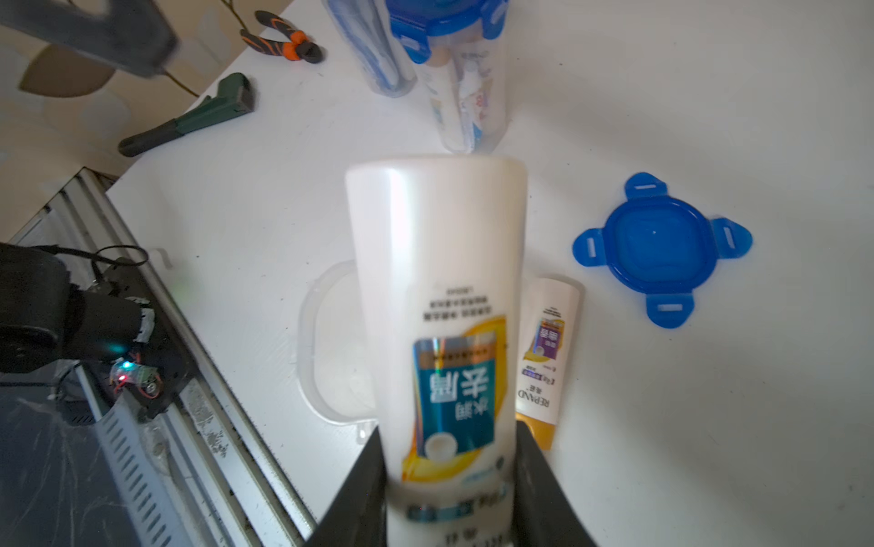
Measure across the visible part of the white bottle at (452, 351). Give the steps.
True size ~ 4.0 cm
Opposite edges: (369, 351), (517, 351)
Apparent size = 517 - 369 = 148 px
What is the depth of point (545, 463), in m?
0.077
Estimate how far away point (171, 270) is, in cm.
37.0
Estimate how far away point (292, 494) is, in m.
0.265
